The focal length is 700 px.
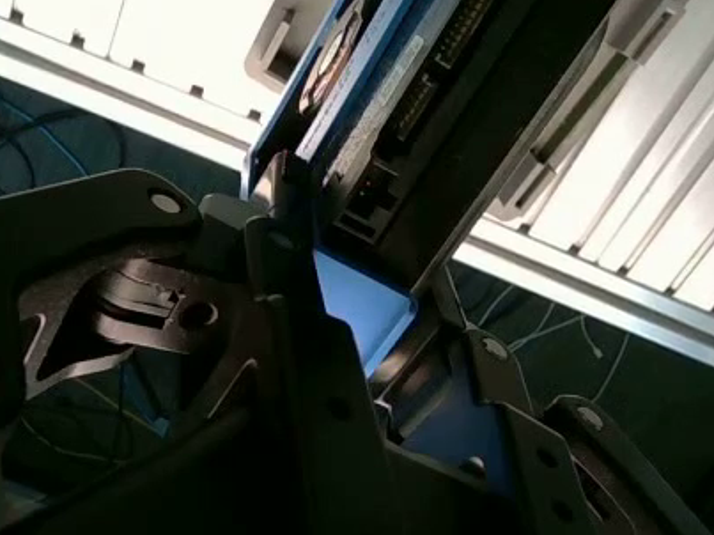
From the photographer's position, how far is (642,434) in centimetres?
169.4

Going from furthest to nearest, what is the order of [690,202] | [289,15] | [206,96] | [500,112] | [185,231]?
[690,202] > [206,96] > [289,15] > [500,112] > [185,231]

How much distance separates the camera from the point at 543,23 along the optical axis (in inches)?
4.97

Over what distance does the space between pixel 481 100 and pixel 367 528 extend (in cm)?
8.5

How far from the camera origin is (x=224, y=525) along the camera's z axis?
70 mm

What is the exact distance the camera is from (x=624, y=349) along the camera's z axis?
5.193ft

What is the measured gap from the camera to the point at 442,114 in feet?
0.44

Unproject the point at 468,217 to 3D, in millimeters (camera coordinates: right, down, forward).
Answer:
(21, -10, 139)

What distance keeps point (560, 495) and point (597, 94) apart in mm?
382

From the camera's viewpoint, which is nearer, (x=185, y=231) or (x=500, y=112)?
(x=185, y=231)

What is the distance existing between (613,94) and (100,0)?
12.61 inches

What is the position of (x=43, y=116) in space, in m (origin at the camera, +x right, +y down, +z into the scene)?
(-0.605, -0.293, 1.301)

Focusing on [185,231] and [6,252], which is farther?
[185,231]

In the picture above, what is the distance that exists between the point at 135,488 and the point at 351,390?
0.100 ft

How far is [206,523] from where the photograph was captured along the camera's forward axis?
2.71 inches

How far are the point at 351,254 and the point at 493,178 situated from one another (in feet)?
0.10

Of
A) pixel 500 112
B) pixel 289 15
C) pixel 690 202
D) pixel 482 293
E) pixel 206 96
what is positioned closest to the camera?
pixel 500 112

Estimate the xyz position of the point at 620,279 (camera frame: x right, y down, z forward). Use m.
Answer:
(0.186, 0.008, 0.517)

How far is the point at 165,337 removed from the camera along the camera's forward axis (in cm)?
11.6

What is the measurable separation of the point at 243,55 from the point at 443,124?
331 millimetres

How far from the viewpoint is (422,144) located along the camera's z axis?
0.442ft

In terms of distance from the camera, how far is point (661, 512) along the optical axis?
0.355ft
